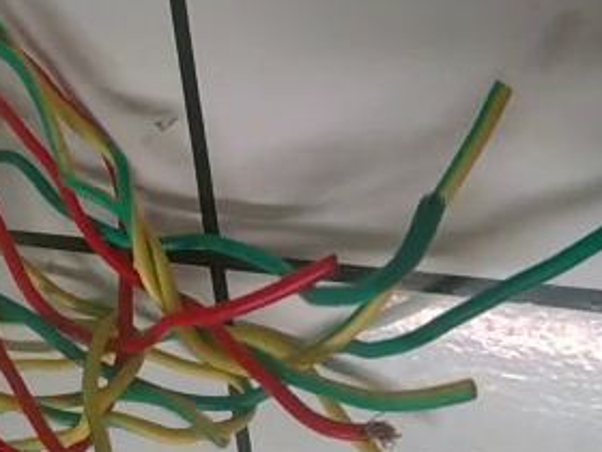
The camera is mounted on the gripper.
Next, the distance between point (480, 330) and point (235, 222). In inches, please.
2.1
Camera distance of point (267, 446) in inches?
7.4
Give me the range from the camera to point (59, 175). In inches, please.
7.2
